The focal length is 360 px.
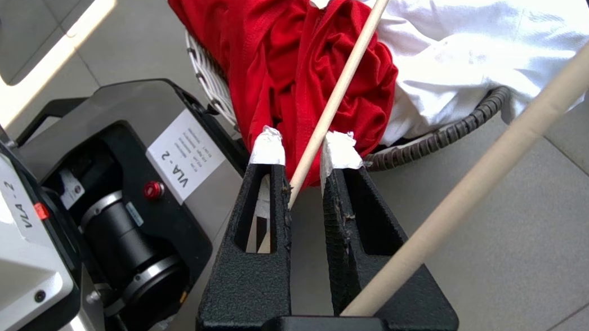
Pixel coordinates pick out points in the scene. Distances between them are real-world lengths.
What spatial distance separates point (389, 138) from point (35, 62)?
1081 mm

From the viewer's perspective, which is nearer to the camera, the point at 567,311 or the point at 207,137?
the point at 207,137

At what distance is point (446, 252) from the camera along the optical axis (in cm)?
65.2

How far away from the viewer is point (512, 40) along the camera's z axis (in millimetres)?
307

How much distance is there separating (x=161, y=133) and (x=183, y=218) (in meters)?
0.130

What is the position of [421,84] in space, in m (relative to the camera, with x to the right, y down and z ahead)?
(0.106, -0.068, 0.312)

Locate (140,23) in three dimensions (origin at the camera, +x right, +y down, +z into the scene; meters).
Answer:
(-0.386, -0.357, 0.888)

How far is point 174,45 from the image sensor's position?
2.797 ft

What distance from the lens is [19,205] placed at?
1.201ft

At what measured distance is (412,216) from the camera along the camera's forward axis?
0.672 m

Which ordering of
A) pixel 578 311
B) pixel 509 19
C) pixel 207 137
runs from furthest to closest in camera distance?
pixel 578 311 > pixel 207 137 > pixel 509 19

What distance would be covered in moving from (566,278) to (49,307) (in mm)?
709

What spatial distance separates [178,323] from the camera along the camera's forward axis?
1.627 feet

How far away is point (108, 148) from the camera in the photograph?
1.931 ft

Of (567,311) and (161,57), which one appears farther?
(161,57)

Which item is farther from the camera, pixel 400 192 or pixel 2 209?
pixel 400 192

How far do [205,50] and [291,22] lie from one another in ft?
0.496

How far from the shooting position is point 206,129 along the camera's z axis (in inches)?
20.20

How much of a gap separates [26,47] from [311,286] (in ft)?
3.412

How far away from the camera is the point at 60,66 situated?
0.959 m

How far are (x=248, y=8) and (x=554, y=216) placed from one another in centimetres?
58.1

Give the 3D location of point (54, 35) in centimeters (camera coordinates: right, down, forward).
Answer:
(-67.3, -36.6, 97.7)

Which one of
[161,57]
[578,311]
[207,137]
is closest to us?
[207,137]
